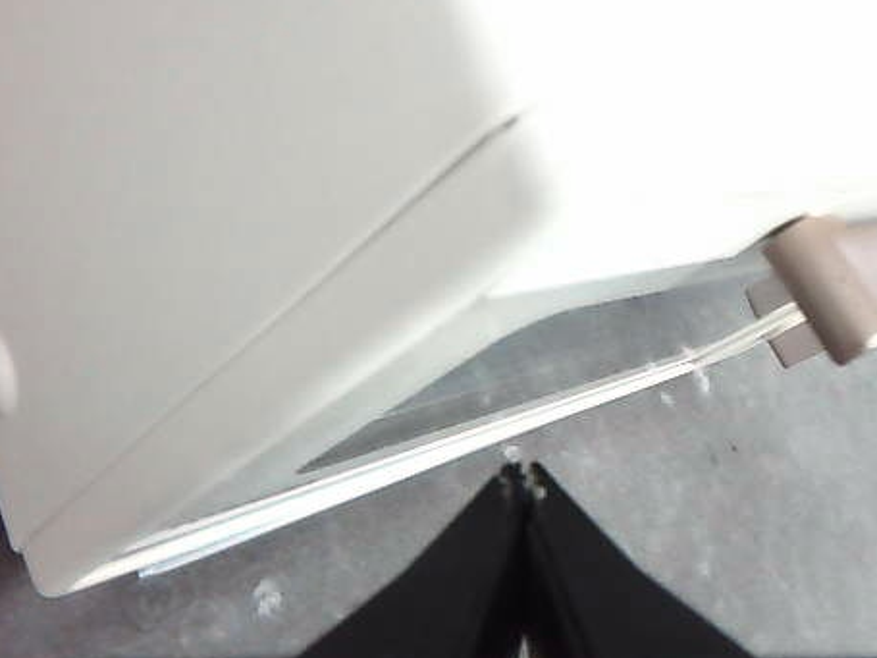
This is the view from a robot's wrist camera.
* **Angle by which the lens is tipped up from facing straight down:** 47 deg
